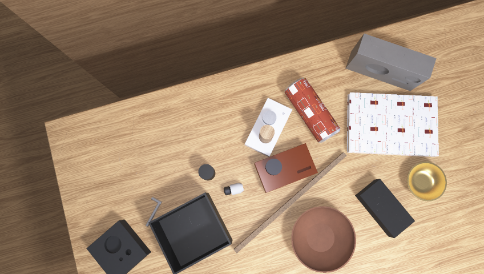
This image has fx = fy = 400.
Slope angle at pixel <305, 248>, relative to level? 34°
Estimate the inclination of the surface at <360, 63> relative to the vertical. 0°
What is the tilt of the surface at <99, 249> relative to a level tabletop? 0°
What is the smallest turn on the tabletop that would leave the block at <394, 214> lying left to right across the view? 52°
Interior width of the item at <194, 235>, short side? 4 inches
